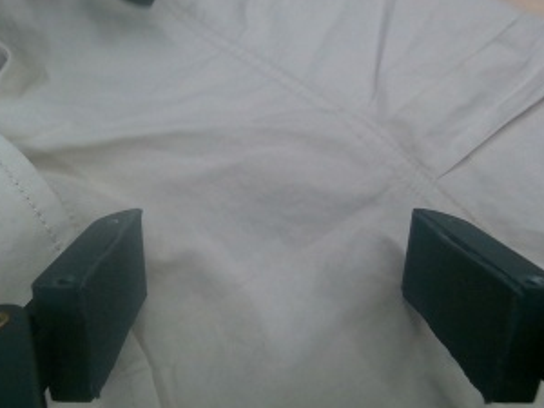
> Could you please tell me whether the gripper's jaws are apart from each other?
Yes, the two jaws are apart.
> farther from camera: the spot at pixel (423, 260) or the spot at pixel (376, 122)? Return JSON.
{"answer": "spot at pixel (376, 122)"}
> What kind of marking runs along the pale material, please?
Stitched seams
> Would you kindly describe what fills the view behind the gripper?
A wrinkled, light grey or off-white fabric fills most of the view.
